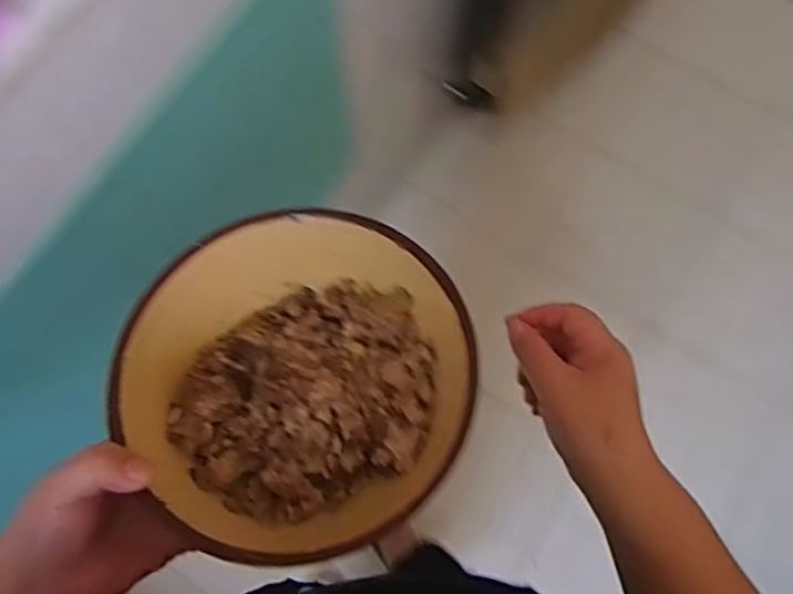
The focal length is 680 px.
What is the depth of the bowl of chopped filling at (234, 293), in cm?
36.8
